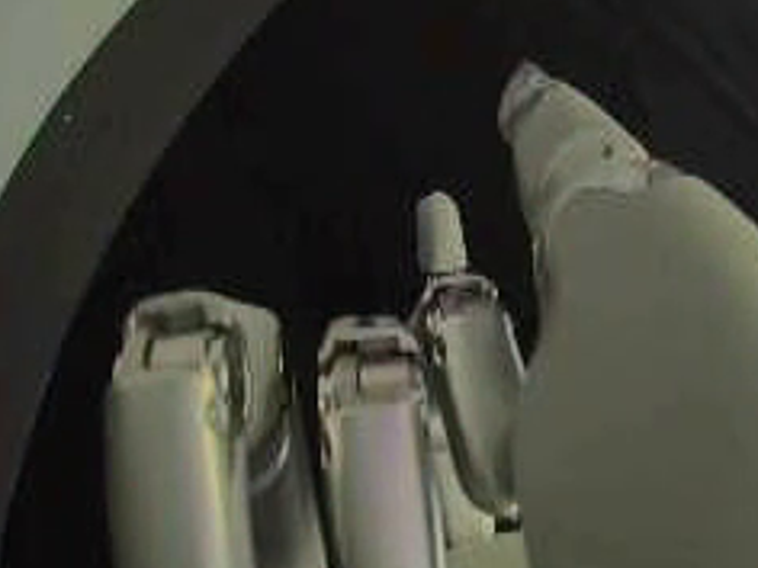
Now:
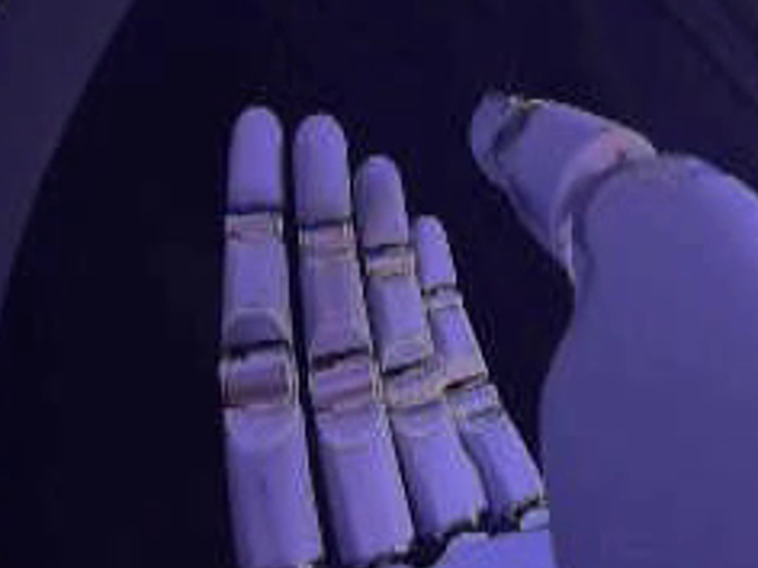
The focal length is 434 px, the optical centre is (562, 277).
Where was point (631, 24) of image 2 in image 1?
[696, 119]
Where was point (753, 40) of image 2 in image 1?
out of view
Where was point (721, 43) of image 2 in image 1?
out of view
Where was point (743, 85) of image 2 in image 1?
out of view
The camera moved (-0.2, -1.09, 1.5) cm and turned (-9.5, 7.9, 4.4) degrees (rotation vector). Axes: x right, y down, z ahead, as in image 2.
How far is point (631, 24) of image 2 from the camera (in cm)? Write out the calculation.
Same point in image 1: (696, 119)
Lens distortion: too large to triangulate
Depth ≈ 88.1 cm
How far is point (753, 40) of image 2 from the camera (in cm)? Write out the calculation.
Same point in image 1: out of view, so can't triangulate
Depth ≈ 110.5 cm
